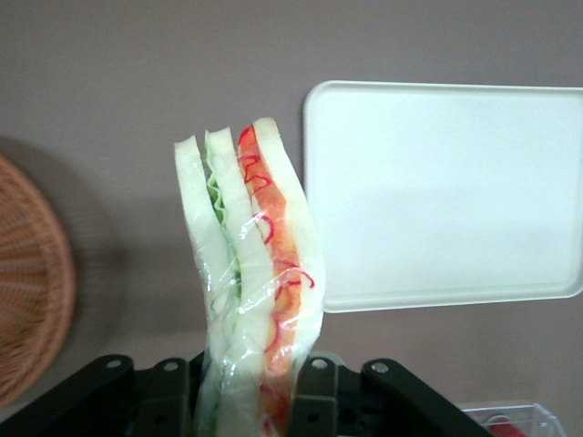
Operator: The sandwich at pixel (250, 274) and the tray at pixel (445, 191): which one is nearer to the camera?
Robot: the sandwich
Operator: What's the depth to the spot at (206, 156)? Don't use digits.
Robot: one hundred sixty-three millimetres
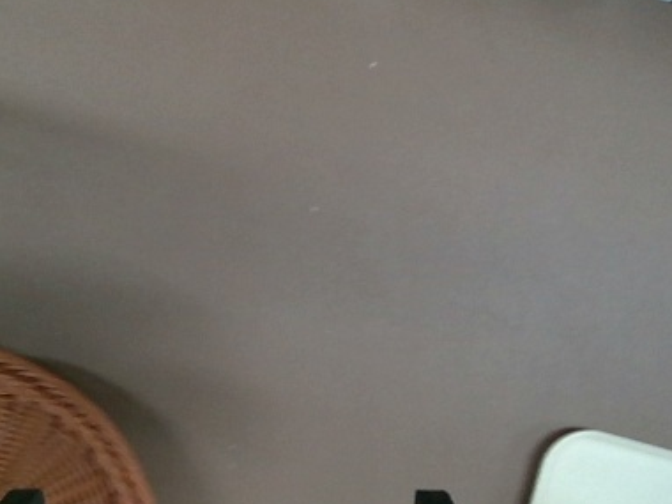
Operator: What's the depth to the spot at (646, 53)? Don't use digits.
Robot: five hundred twenty-two millimetres
